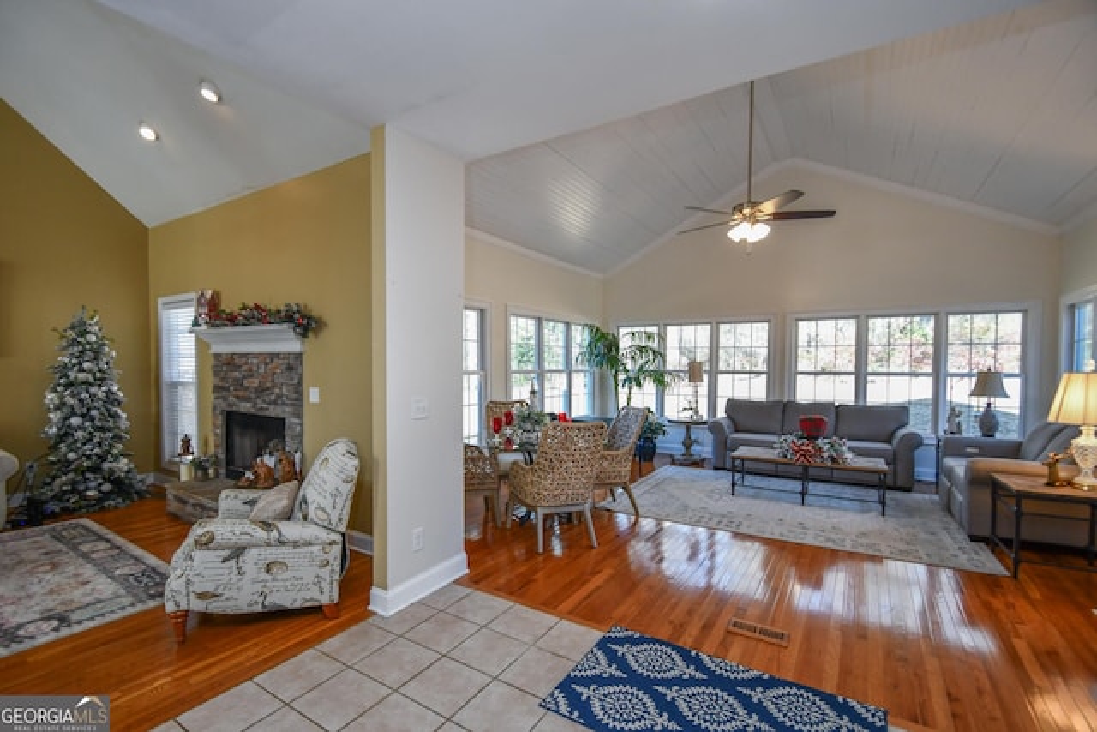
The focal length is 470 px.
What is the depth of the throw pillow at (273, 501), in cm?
289.5
